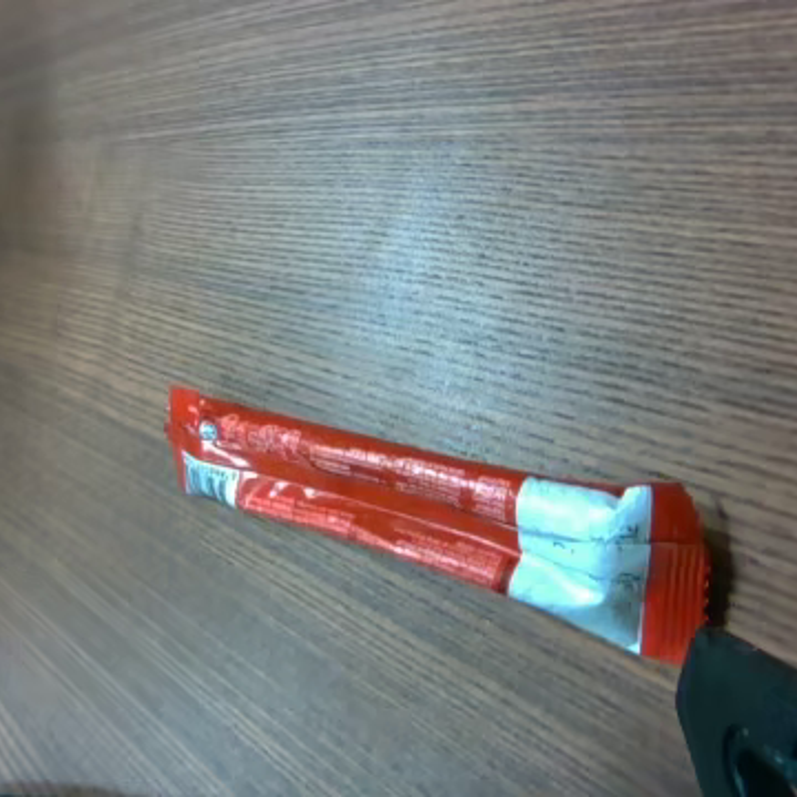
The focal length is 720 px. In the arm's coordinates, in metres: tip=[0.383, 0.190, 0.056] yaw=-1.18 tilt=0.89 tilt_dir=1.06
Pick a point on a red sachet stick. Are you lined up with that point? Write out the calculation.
Red sachet stick: pixel (432, 508)
Spot straight below the gripper: (537, 625)
Error right in the picture ≈ -0.015 m
Error up in the picture ≈ 0.024 m
Picture right, in the arm's axes = (cos(yaw), sin(yaw)) = (cos(-1.18), sin(-1.18)) = (0.381, -0.925)
Picture up, in the arm's axes = (-sin(yaw), cos(yaw)) = (0.925, 0.381)
Move = error right · picture right + error up · picture up = -0.015 · (0.381, -0.925) + 0.024 · (0.925, 0.381) = (0.016, 0.023) m
Target = tip + move = (0.383, 0.190) + (0.016, 0.023) = (0.399, 0.213) m
Distance to move = √(0.016² + 0.023²) = 0.028 m
Lined up (within 0.02 m)? 0.028 ≥ 0.02, so no
